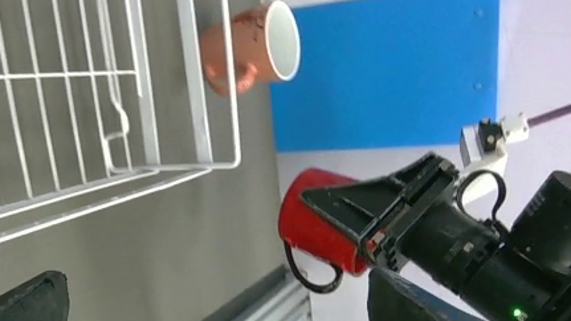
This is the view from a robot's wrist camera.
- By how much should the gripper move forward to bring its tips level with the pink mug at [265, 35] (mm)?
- roughly 395 millimetres
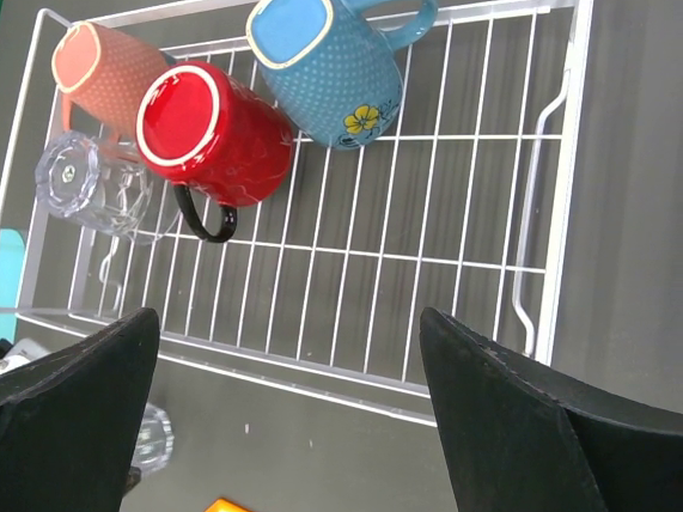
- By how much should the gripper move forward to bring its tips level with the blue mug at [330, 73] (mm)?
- roughly 169 millimetres
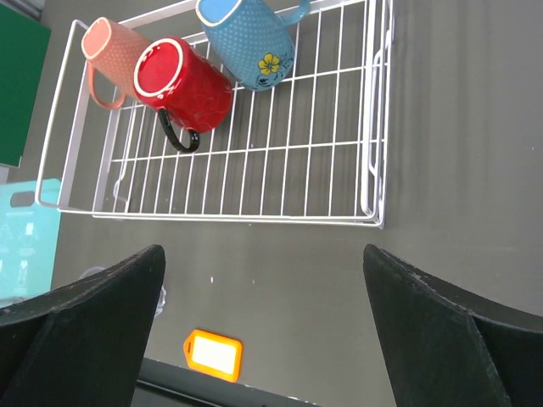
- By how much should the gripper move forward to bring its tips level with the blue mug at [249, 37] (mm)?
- roughly 262 millimetres
